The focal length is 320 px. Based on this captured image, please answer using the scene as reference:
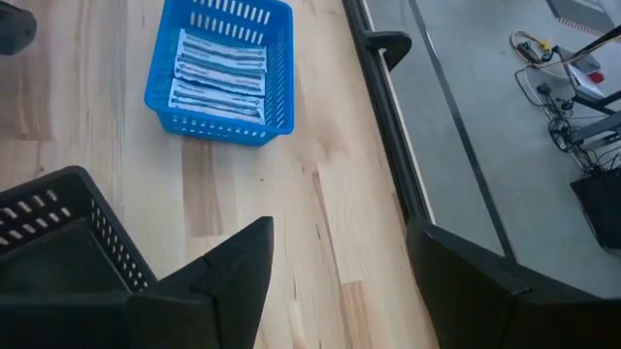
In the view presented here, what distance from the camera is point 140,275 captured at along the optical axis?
194mm

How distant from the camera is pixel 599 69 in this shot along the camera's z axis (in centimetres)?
255.0

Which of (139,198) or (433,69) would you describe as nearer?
(139,198)

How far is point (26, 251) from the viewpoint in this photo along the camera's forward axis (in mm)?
208

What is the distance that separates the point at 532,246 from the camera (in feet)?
5.644

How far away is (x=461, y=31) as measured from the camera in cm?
229.2

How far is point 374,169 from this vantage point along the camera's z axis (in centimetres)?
35.8

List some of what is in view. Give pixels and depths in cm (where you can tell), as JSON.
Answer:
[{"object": "bright blue basket", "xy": [221, 72], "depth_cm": 32.1}, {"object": "black mesh basket", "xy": [58, 237]}]

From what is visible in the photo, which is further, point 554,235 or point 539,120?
point 539,120

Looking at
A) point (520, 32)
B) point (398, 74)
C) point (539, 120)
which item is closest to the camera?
point (398, 74)

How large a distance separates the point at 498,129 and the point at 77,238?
2.283 metres

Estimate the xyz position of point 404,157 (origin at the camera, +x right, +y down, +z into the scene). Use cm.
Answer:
(10.6, -2.0, 36.1)

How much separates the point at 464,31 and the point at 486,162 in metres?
1.100

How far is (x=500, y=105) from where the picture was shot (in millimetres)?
2133

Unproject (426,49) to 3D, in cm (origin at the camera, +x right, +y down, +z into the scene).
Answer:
(74.3, -81.1, 202.3)

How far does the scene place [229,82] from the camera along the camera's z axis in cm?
31.9

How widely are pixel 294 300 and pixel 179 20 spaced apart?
28.3 centimetres

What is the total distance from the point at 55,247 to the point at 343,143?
0.876 feet
